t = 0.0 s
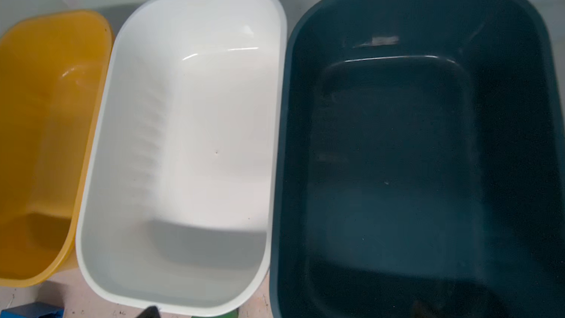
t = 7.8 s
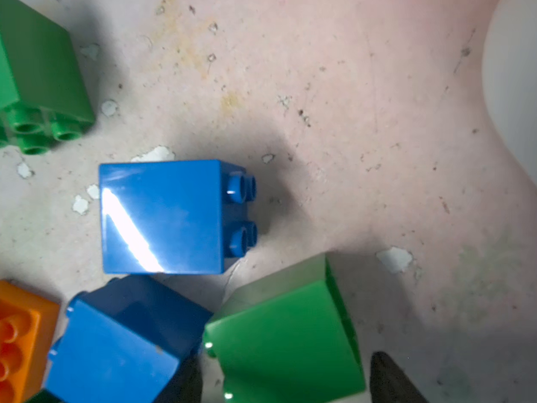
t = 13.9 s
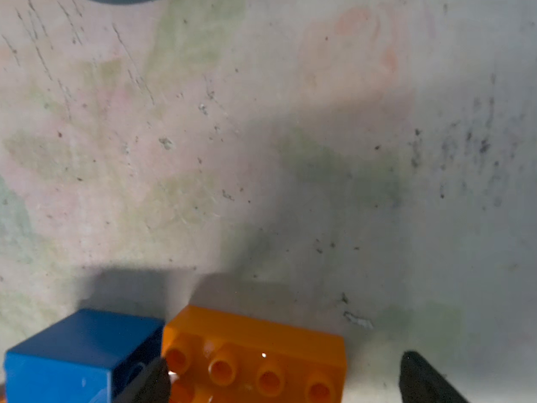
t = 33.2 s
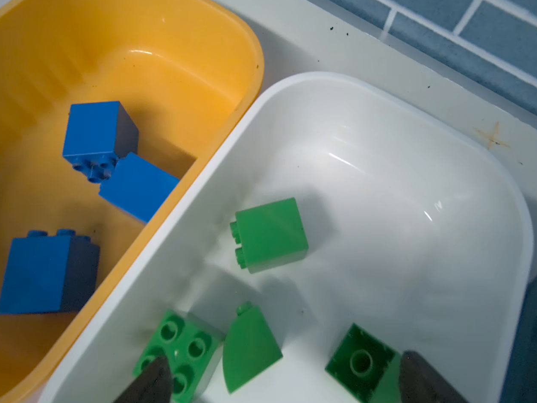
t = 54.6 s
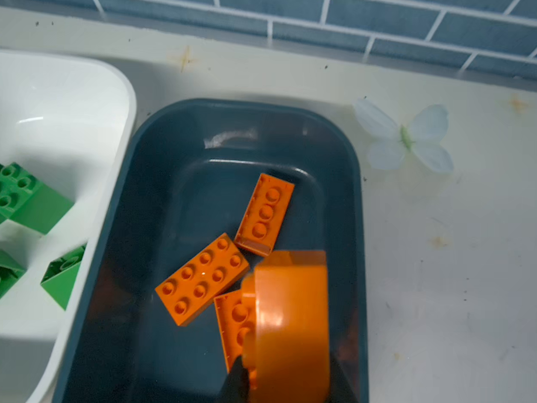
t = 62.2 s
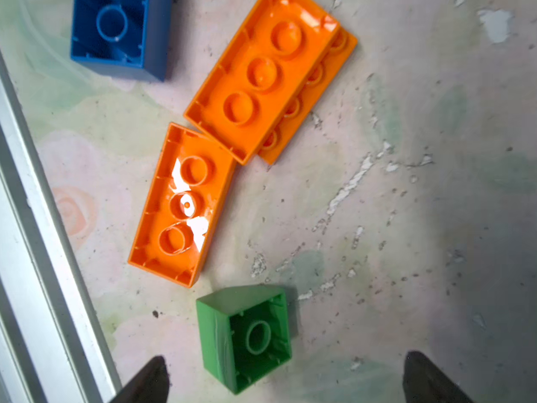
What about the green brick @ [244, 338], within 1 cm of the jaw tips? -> No
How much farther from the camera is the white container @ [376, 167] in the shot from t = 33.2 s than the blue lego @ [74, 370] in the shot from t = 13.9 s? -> 11.8 cm
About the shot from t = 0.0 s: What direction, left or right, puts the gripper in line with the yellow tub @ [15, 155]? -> Left
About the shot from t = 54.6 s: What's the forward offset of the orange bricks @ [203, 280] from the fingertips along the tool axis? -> 10.7 cm
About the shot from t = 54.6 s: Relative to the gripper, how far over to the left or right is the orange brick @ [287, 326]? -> Right by 0.2 cm
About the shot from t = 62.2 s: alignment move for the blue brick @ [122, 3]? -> Left by 6.5 cm, up by 10.3 cm
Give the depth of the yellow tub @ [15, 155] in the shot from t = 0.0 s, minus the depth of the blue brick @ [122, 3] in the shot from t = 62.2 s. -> 16.3 cm
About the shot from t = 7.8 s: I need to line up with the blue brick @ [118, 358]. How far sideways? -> Left by 5.0 cm
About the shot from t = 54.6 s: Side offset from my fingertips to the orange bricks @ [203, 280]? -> Left by 5.6 cm
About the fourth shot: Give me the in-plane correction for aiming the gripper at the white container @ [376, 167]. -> Right by 7.2 cm, up by 1.3 cm
